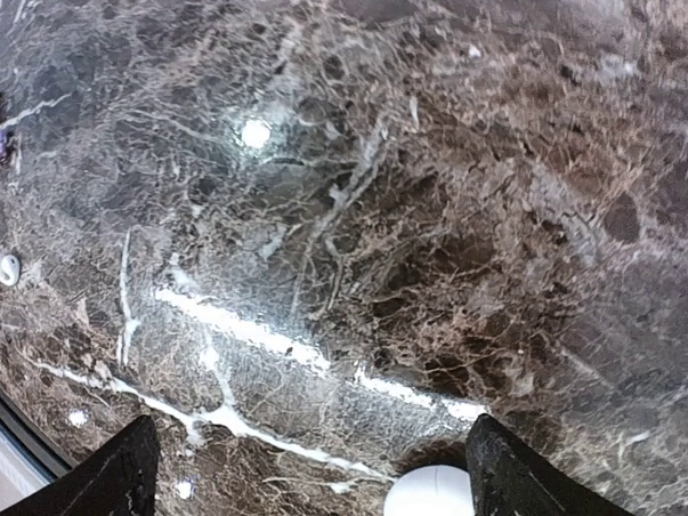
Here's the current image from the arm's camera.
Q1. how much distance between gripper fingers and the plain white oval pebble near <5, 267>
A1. Roughly 9.3 inches

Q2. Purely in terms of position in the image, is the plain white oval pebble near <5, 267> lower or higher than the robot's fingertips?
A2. Higher

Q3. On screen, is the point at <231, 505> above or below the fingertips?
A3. Below

